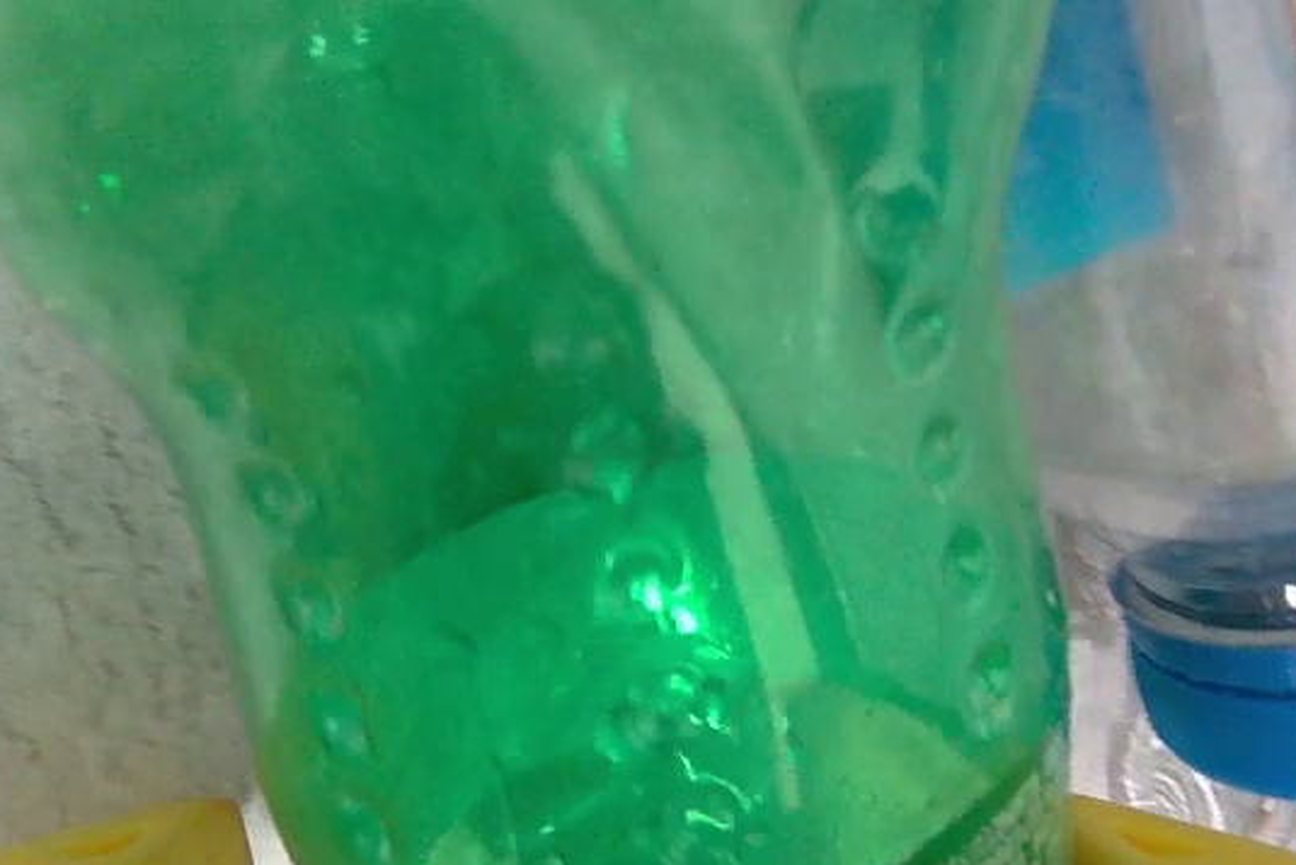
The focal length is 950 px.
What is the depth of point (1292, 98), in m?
0.131
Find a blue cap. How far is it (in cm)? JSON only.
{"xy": [1248, 669], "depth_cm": 9.2}
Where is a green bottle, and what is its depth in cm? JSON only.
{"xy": [643, 512], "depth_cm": 6.3}
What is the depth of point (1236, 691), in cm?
9.3
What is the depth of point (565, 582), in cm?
6.3
